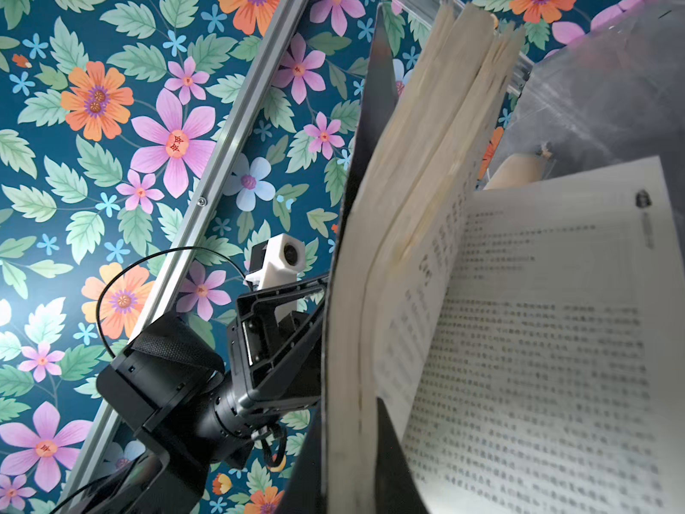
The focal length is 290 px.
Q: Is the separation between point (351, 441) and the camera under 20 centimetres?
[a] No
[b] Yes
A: b
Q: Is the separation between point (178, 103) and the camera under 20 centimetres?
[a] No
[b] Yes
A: a
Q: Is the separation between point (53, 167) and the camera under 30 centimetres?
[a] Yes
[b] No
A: b
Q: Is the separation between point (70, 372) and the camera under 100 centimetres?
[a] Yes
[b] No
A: a
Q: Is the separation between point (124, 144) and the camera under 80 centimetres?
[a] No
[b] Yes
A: b
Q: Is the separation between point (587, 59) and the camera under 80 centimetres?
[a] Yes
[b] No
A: a
